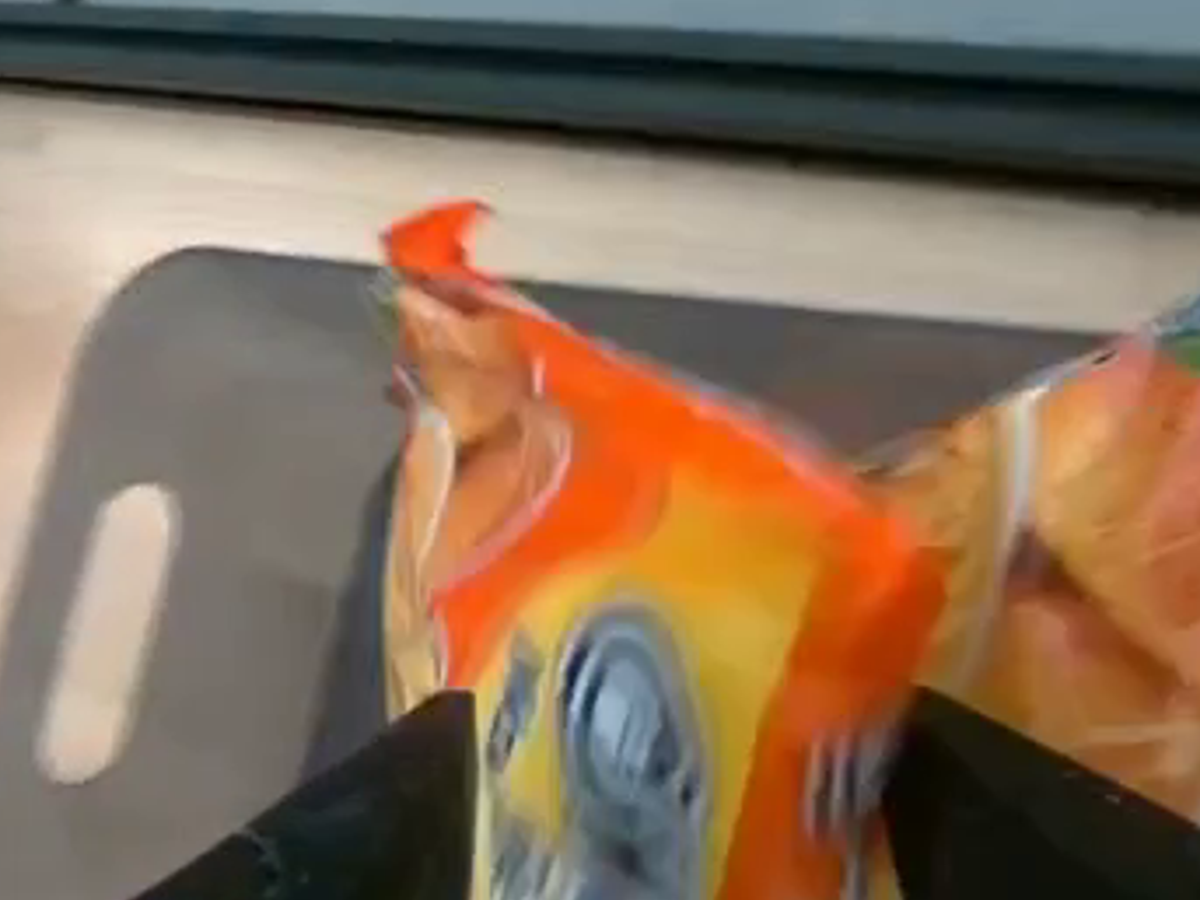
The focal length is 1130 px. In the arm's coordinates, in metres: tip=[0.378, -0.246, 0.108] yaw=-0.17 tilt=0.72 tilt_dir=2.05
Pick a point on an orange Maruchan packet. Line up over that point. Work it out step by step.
Orange Maruchan packet: pixel (645, 744)
Where the gripper would land: (671, 734)
Error right in the picture: about 0.001 m
Error up in the picture: about -0.002 m
Picture right, in the arm's axes = (cos(yaw), sin(yaw)) = (cos(-0.17), sin(-0.17)) = (0.986, -0.169)
Picture up, in the arm's axes = (-sin(yaw), cos(yaw)) = (0.169, 0.986)
Move = error right * picture right + error up * picture up = 0.001 * (0.986, -0.169) + (-0.002) * (0.169, 0.986) = (0.001, -0.002) m
Target = tip + move = (0.378, -0.246) + (0.001, -0.002) = (0.379, -0.248) m
Length of the move = sqrt(0.001^2 + (-0.002)^2) = 0.002 m
Already lined up (within 0.02 m)? 0.002 < 0.02, so yes
